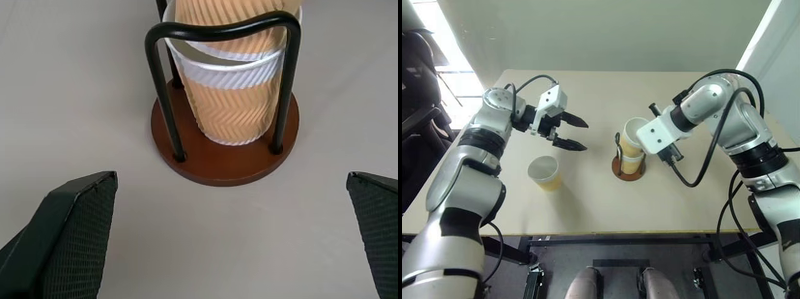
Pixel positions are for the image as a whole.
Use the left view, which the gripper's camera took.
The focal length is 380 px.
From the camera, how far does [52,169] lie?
27.5 centimetres

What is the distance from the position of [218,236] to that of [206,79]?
105mm

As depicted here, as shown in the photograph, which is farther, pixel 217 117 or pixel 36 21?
pixel 36 21

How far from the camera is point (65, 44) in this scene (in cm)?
33.5

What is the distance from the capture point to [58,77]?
0.317 metres

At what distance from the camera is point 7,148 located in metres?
0.288

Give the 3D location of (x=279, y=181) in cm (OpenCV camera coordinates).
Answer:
(5.5, 2.2, 26.1)

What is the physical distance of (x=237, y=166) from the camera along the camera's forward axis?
0.256m

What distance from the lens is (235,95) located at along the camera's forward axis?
0.677 feet

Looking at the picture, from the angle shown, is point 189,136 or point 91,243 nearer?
point 91,243

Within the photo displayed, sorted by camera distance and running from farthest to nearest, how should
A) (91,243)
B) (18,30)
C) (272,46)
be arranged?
(18,30) → (272,46) → (91,243)

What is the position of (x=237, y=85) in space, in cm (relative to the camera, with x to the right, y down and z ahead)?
(2.0, -3.3, 19.8)

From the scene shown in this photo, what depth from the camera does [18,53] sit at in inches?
13.20

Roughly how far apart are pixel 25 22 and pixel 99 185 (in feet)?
1.070

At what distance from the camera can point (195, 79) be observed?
0.662 ft

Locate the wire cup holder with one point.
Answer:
(224, 162)

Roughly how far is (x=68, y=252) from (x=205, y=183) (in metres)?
0.193
